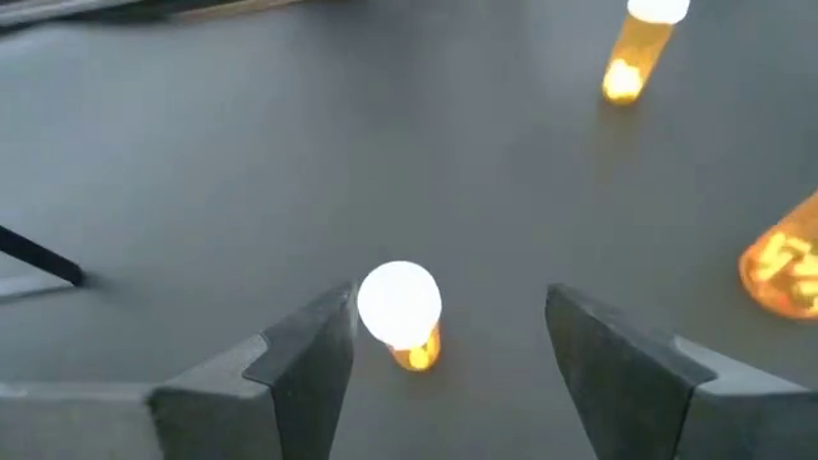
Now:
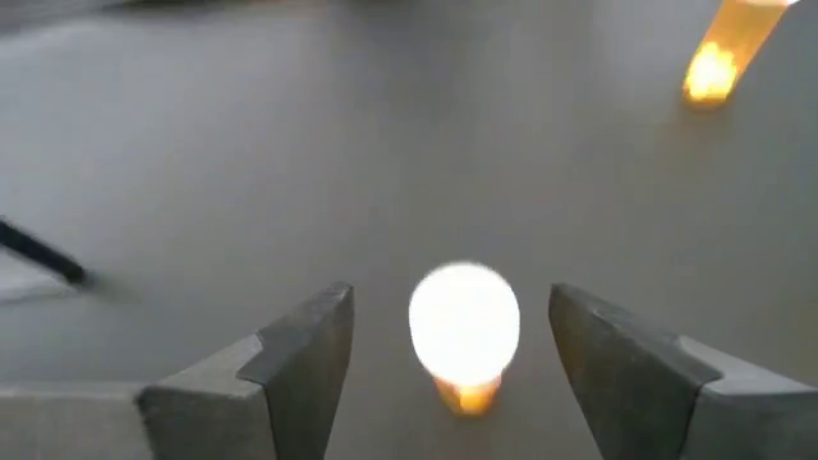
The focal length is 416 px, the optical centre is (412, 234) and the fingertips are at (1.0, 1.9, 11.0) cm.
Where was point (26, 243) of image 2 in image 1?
[23, 246]
